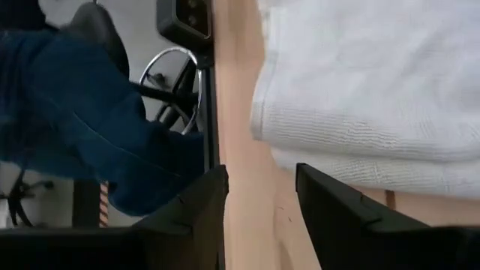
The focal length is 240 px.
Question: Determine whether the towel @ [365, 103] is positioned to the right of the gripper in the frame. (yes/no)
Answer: yes

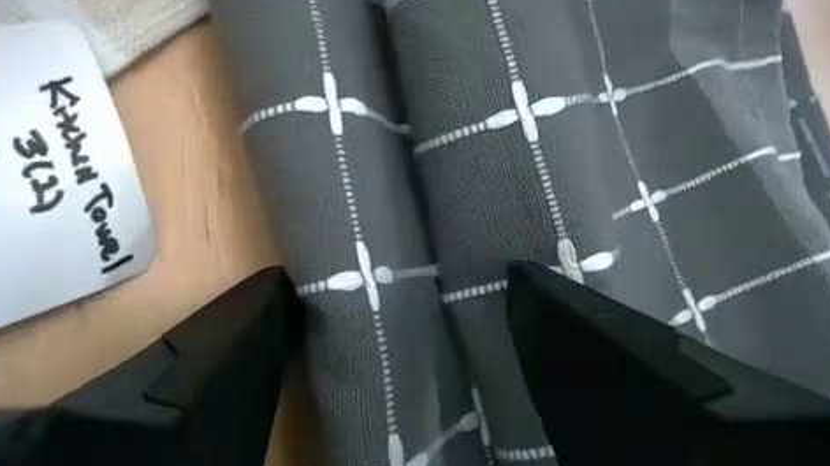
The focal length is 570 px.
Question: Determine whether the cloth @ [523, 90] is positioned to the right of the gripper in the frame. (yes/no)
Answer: yes

